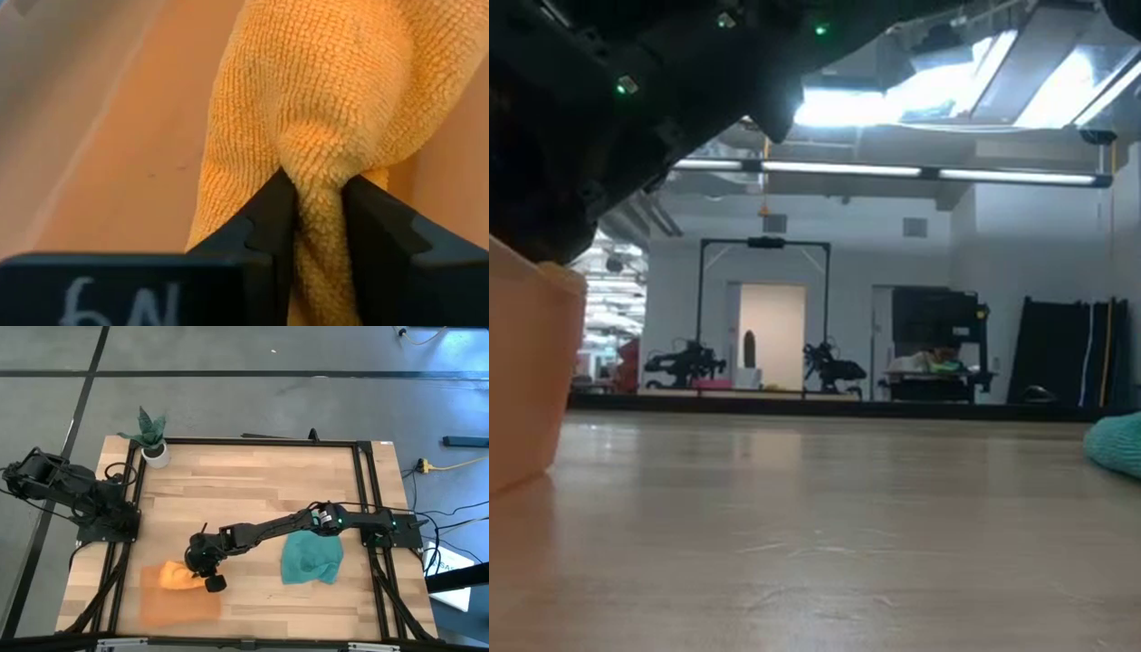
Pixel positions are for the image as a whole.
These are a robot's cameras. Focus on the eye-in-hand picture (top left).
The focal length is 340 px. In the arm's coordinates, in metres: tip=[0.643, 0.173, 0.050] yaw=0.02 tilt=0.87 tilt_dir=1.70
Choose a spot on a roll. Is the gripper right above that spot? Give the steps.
Roll: at (313, 193)
Going straight down, the gripper lands at: (312, 194)
Error right in the picture: about 0.000 m
Error up in the picture: about -0.006 m
Picture right, in the arm's axes = (cos(yaw), sin(yaw)) = (cos(0.02), sin(0.02)) = (1.000, 0.020)
Picture up, in the arm's axes = (-sin(yaw), cos(yaw)) = (-0.020, 1.000)
Move = error right * picture right + error up * picture up = 0.000 * (1.000, 0.020) + (-0.006) * (-0.020, 1.000) = (0.000, -0.006) m
Target = tip + move = (0.643, 0.173) + (0.000, -0.006) = (0.643, 0.167) m
Length of the move = sqrt(0.000^2 + (-0.006)^2) = 0.006 m
Lined up (within 0.02 m)? 0.006 < 0.02, so yes
